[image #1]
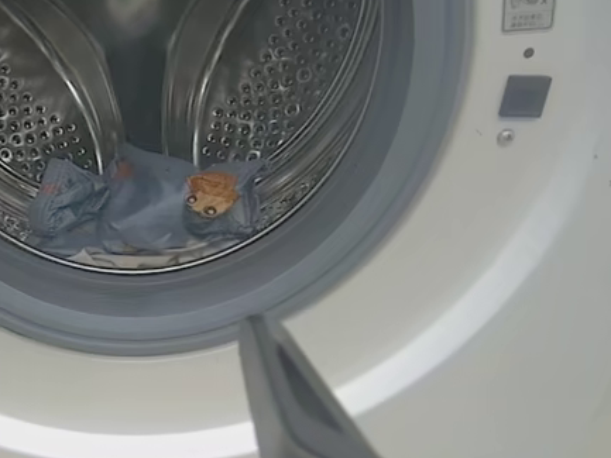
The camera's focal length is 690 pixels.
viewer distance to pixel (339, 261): 39.5 cm.
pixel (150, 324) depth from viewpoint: 37.8 cm.
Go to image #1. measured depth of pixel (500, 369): 43.7 cm.
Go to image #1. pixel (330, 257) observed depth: 39.3 cm.
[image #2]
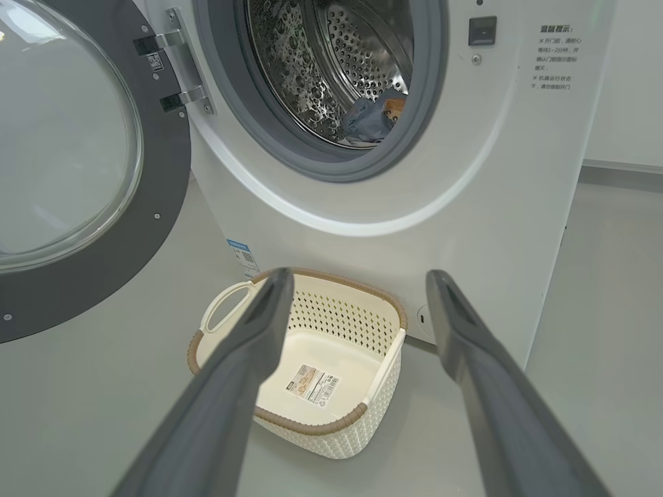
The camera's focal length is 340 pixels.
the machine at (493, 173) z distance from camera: 31.4 cm.
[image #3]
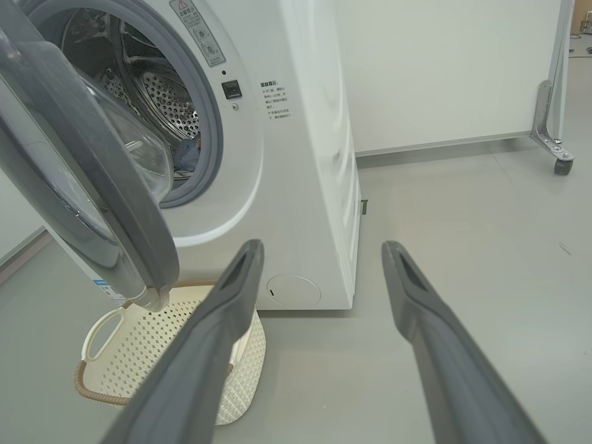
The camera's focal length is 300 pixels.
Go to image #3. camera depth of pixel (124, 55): 68.4 cm.
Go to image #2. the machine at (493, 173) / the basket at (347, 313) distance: 32.6 cm.
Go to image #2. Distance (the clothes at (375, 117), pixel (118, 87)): 31.4 cm.
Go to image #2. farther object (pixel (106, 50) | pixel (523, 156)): Pixel (106, 50).
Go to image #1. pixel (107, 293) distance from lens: 38.5 cm.
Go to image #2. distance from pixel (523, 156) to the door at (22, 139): 47.5 cm.
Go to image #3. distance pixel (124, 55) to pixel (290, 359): 74.9 cm.
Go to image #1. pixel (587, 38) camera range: 36.3 cm.
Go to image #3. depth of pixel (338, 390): 49.9 cm.
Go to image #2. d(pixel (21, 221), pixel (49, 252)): 4.5 cm.
